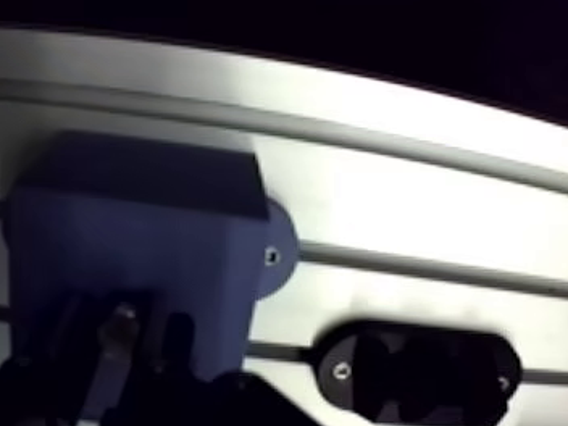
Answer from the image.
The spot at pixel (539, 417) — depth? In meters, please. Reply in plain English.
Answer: The distance from the camera to the spot at pixel (539, 417) is 0.303 m.
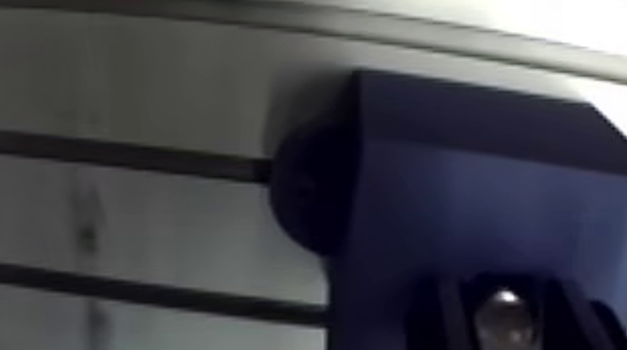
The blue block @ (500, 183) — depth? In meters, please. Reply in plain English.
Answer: The distance from the camera to the blue block @ (500, 183) is 0.169 m.
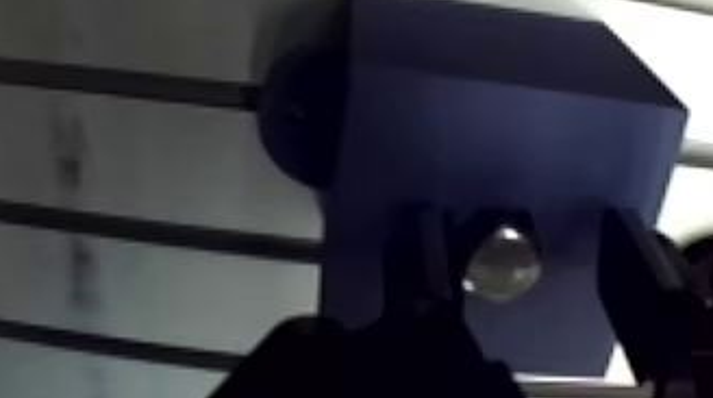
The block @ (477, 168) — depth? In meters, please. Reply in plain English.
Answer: The distance from the camera to the block @ (477, 168) is 0.176 m.
